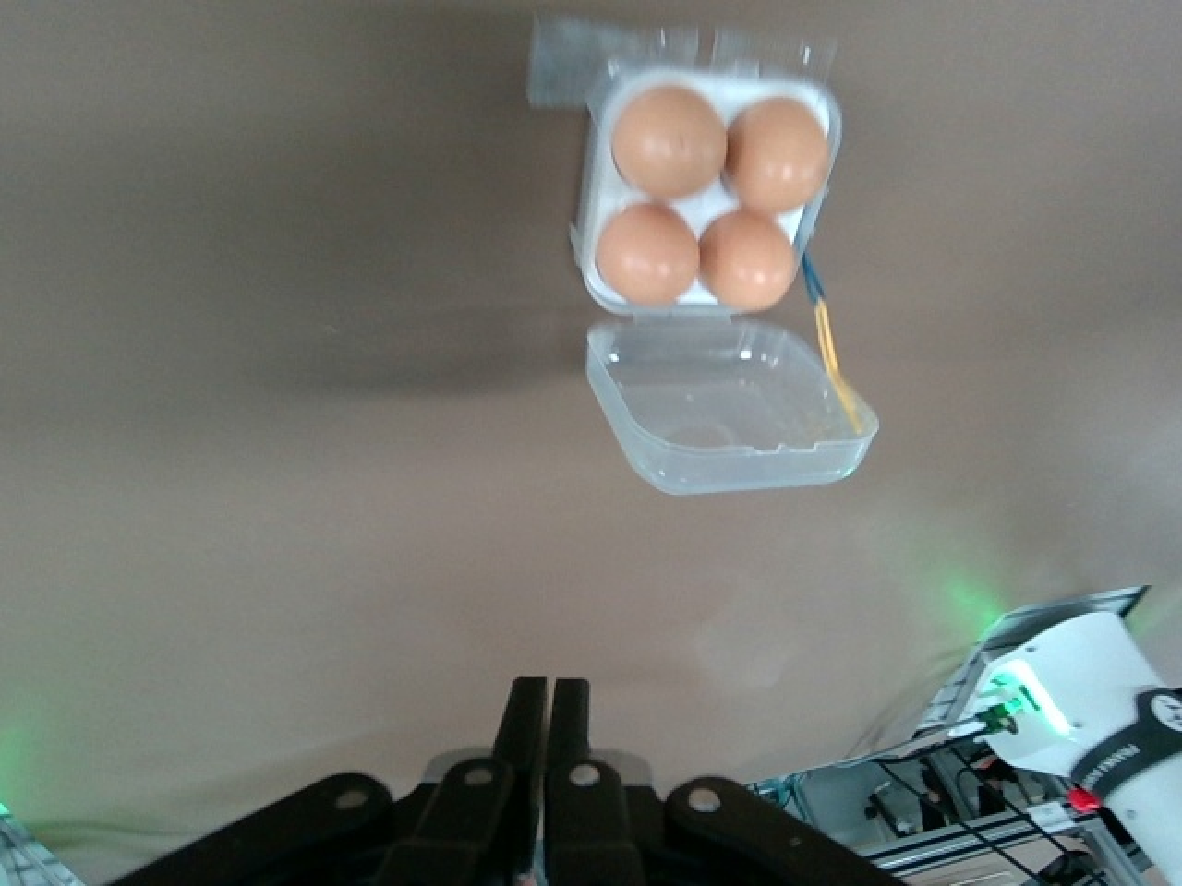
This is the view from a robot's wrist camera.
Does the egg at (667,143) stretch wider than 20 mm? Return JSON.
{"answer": true}

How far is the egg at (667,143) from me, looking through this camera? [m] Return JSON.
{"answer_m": 0.264}

